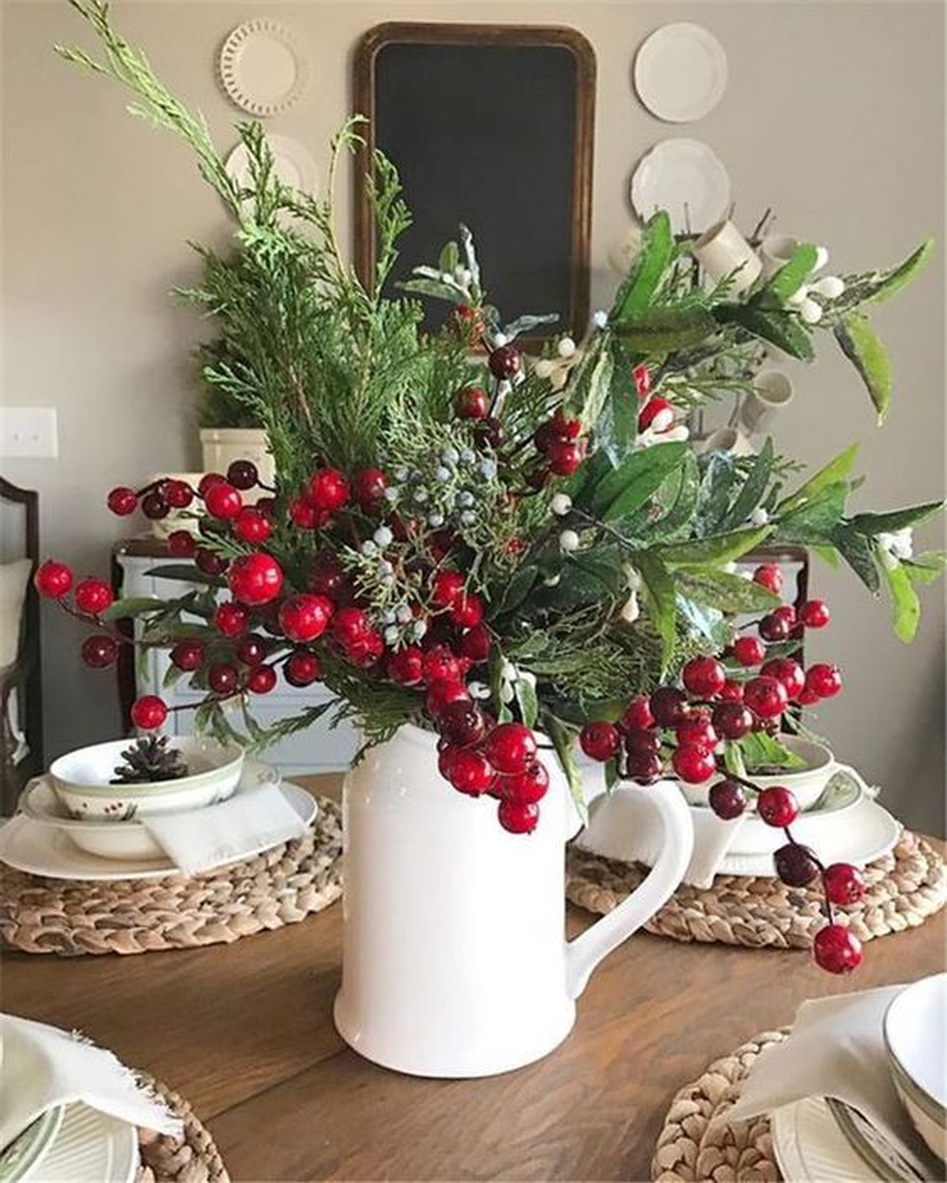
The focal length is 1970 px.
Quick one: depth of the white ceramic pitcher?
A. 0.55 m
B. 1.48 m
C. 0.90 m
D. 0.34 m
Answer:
B
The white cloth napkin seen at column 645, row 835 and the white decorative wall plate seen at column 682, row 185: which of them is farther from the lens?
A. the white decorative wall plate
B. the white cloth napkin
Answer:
A
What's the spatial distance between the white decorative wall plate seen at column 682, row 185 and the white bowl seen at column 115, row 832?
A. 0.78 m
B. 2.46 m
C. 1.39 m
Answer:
B
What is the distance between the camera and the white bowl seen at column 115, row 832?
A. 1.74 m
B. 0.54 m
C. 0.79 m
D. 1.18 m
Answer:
A
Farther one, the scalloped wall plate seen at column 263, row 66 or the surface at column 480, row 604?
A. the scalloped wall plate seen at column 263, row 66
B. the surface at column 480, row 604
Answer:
A
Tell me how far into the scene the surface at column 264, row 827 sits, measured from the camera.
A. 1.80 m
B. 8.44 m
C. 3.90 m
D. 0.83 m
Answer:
A
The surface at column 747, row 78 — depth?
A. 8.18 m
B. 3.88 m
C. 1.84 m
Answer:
B
